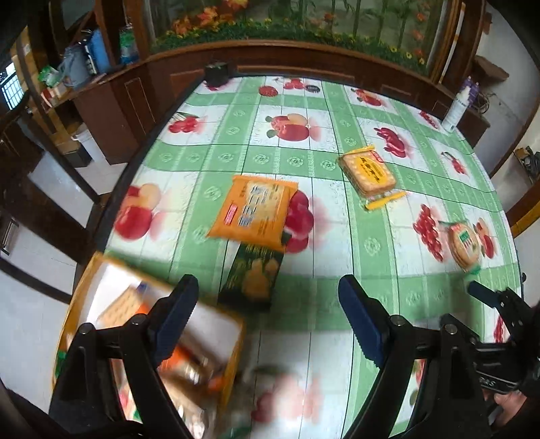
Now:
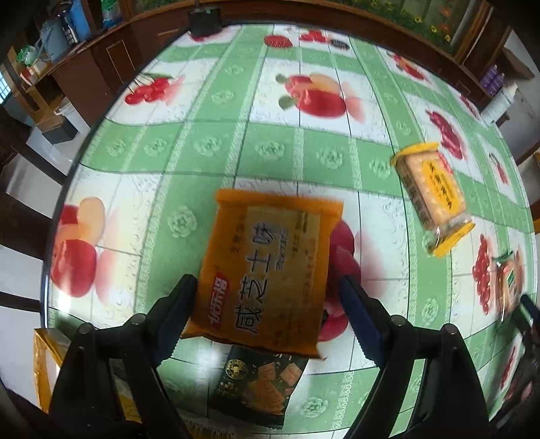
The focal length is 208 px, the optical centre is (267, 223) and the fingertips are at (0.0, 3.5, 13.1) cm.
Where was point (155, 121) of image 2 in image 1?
[191, 143]
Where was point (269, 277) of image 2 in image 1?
[257, 206]
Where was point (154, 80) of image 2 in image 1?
[186, 117]
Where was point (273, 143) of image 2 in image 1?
[262, 155]
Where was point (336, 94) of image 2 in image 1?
[303, 126]
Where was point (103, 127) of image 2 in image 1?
[156, 144]
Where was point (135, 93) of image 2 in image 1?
[174, 125]
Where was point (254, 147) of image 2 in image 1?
[252, 158]
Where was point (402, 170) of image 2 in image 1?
[341, 164]
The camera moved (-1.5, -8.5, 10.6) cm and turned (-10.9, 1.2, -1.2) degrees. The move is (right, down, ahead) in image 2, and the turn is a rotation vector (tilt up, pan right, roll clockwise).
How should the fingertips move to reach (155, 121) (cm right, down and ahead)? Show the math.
In image 1: (191, 143)
Lens distortion: too large to triangulate
Depth ≈ 16.5 cm
Right of the camera ≈ -11.1 cm
Down from the camera ≈ -10.0 cm
From the fingertips = (right, down, depth) − fingertips = (-11.1, -10.0, 16.5) − (0.0, 3.5, 13.1) = (-11.1, -13.5, 3.4) cm
Is that point where the fingertips would close? no
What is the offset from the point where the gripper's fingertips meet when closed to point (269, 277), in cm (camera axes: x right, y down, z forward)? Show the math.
In image 1: (257, 206)
Lens distortion: small
With the camera's turn undone = (257, 206) rotated by (10.9, -1.2, 1.2) degrees = (253, 165)
Parallax in y = 165 − 277 = -112 px
Pixels from centre = 165 − 223 = -58 px
Depth = (focal length × move down − pixels from centre × move ahead) ÷ parallax = (208 × (-8.5) − (-58) × 10.6) ÷ (-112) = (-1768 − (-614.8)) ÷ (-112) = -1153.2 ÷ (-112) = 10.3 cm
Right of the camera = (x − centre x) × depth ÷ focal length = (269 − 267) × 10.3 ÷ 208 = 0.1 cm
Down from the camera = (y − centre y) × depth ÷ focal length = (277 − 223) × 10.3 ÷ 208 = 2.7 cm
From the fingertips = (right, down, depth) − fingertips = (0.1, 2.7, 10.3) − (0.0, 3.5, 13.1) = (0.1, -0.8, -2.8) cm
Is that point where the fingertips would close? maybe
